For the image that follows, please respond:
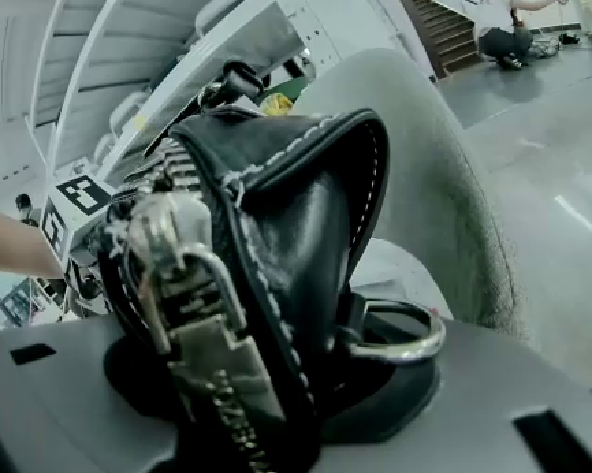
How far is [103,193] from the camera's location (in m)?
0.172

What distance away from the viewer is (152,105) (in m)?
0.458

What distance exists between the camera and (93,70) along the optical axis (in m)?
0.444

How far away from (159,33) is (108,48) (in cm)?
27.7

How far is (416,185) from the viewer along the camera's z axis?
7.11 inches

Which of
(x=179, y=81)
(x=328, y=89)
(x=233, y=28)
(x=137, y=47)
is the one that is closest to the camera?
(x=328, y=89)

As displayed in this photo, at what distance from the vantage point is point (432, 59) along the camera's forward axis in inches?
72.85

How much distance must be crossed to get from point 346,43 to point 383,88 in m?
0.299

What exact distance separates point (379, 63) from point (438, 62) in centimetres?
319.8

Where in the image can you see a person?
(505, 21)

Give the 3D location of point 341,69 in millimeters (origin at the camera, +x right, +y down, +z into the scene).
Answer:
(69, -221, 220)

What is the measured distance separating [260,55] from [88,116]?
1.096 metres

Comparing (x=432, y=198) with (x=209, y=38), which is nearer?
(x=432, y=198)

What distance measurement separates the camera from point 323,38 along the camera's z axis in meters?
0.307

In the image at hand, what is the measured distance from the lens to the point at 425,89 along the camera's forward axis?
13.9cm

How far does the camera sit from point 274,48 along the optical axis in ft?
1.993

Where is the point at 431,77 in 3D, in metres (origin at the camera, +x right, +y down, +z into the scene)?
(1.897, -1.967, 2.005)

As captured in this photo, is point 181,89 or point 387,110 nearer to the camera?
point 387,110
